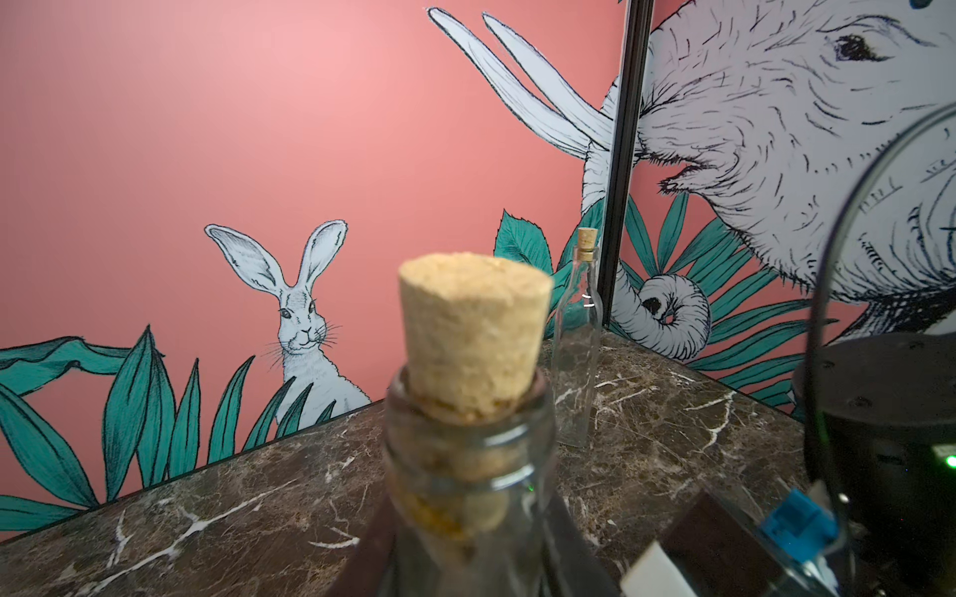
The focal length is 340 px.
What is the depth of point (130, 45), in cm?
33.6
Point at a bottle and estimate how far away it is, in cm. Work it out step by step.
Location: (575, 351)
Edge pixels: (571, 445), (582, 227)
Span in the image = sqrt((582 - 571)^2 + (445 - 227)^2) = 218 px
Physical span ≈ 27.4 cm
Distance from the camera = focal length * physical span / span in the image = 340 * 27.4 / 218 = 42.7 cm
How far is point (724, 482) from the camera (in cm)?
40.6
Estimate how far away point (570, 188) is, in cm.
70.9
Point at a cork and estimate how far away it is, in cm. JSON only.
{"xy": [476, 301], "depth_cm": 5.3}
